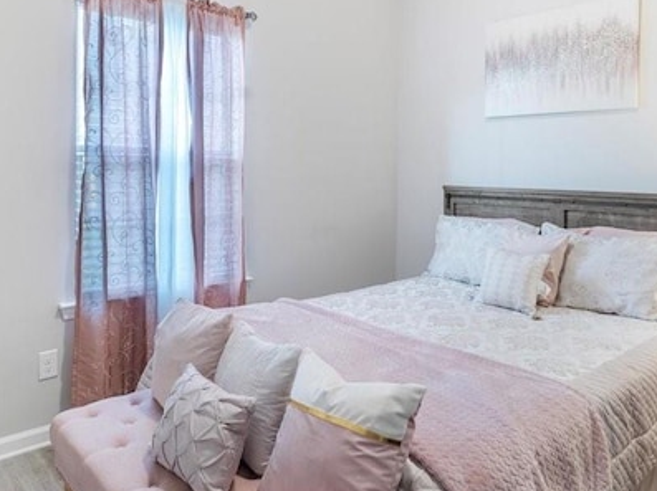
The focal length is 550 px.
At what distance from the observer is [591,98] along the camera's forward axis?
3007 millimetres

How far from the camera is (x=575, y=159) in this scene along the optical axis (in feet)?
10.3

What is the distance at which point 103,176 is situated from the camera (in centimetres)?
254

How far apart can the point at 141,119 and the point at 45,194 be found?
1.79ft

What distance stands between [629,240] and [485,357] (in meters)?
1.18

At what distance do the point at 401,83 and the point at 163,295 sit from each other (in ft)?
7.56

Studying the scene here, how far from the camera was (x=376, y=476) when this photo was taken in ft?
4.07

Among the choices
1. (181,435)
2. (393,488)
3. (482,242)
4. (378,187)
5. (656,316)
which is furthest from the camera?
(378,187)

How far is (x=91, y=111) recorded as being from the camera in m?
2.48

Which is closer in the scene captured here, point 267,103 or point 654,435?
point 654,435

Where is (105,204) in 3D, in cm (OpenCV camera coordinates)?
(-103, -20, 256)

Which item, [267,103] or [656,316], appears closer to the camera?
[656,316]

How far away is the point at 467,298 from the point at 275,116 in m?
1.54

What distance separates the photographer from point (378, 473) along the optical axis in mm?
1241

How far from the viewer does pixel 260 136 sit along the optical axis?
3.23 metres

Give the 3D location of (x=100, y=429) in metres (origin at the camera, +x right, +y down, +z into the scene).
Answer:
(-0.70, 0.56, 1.78)

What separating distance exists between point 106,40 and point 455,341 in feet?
6.66

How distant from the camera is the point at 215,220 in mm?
2986

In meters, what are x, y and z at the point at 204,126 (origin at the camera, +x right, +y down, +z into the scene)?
(-0.65, -0.63, 2.86)

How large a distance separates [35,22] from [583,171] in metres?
2.91

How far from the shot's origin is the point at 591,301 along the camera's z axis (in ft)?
8.59

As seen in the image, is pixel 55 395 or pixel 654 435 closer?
pixel 654 435

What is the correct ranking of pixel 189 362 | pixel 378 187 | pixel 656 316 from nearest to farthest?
pixel 189 362
pixel 656 316
pixel 378 187
